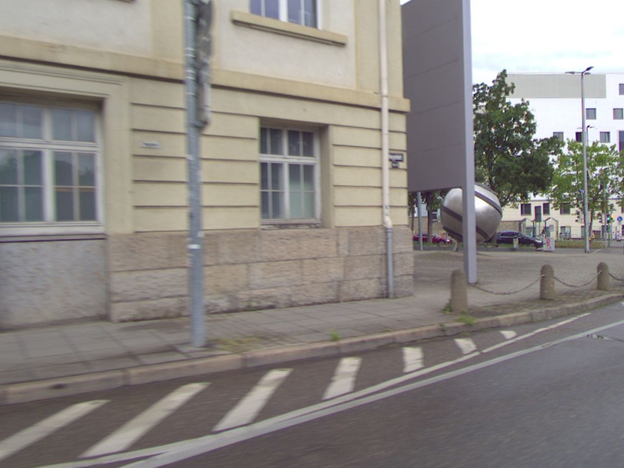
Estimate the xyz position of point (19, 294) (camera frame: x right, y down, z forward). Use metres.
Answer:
(-4.16, 0.83, 8.16)

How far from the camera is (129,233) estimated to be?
28.5 feet

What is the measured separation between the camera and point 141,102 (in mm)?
8769

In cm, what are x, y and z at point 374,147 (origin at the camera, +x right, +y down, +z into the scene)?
(129, -172, 1110)

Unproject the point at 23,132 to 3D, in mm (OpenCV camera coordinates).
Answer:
(-4237, -1448, 8380)

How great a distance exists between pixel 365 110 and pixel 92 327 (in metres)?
6.31

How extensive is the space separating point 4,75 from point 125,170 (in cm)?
196

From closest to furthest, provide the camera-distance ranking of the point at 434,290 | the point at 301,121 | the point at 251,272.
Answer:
the point at 251,272
the point at 301,121
the point at 434,290

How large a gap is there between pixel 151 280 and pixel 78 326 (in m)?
1.19

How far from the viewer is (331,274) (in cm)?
1049

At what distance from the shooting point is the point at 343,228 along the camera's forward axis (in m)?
10.7

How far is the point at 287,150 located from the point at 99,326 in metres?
4.53

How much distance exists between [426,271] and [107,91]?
12602mm

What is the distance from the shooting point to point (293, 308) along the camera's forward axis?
981 cm

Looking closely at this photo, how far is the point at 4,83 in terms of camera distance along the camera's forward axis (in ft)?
25.8

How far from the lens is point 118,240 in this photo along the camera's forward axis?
28.0 feet

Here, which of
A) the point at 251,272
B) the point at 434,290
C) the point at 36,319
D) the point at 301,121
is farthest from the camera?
the point at 434,290

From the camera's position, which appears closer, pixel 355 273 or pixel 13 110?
pixel 13 110

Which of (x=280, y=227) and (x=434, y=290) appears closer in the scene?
(x=280, y=227)

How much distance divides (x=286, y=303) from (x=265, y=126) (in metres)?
3.23

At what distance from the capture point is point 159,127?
8907 mm

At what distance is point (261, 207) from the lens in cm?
984
